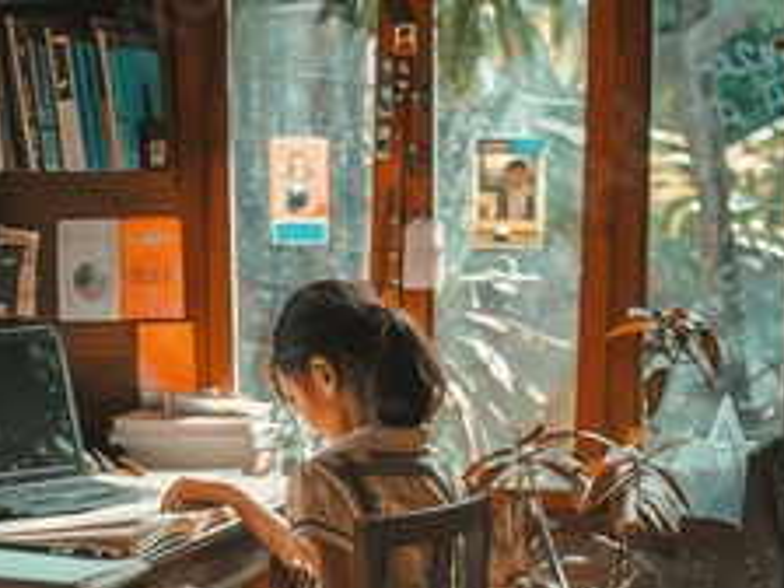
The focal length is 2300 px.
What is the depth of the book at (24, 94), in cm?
483.0
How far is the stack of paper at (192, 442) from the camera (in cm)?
467.2
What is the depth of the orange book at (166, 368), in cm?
498.0
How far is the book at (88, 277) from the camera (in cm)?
498.8
